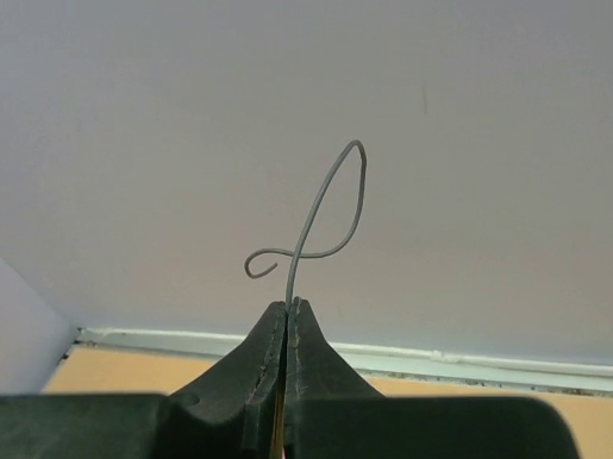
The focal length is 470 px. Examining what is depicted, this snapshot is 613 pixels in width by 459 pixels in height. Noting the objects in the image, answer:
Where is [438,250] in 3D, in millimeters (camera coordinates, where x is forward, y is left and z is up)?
(442, -124, -20)

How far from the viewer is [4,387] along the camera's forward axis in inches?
27.06

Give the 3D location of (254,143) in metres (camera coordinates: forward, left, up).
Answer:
(0.425, 0.047, 0.077)

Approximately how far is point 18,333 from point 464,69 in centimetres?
72.7

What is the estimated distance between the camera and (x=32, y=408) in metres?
0.033

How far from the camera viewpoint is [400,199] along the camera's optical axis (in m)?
0.415

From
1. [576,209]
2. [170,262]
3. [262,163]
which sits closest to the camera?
[576,209]

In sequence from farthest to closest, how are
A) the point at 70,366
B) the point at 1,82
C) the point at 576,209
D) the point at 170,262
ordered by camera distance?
the point at 70,366 > the point at 170,262 > the point at 1,82 > the point at 576,209

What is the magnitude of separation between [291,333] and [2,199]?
0.661 m

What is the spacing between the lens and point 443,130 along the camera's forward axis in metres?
0.356

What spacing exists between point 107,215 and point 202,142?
210 mm

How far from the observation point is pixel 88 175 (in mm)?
536

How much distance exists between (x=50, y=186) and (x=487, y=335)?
541mm

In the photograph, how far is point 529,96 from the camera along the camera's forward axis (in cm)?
31.9

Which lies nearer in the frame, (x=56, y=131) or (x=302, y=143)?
(x=302, y=143)

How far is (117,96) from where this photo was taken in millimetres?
440

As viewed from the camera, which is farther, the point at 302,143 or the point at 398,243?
the point at 398,243

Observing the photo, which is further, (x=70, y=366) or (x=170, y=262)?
(x=70, y=366)

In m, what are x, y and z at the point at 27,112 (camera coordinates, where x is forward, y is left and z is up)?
(0.494, 0.291, 0.123)

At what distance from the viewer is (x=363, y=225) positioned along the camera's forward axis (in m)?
0.451

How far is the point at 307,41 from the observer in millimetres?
342

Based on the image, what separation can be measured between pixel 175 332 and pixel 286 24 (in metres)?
0.537

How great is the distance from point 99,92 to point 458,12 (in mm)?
322
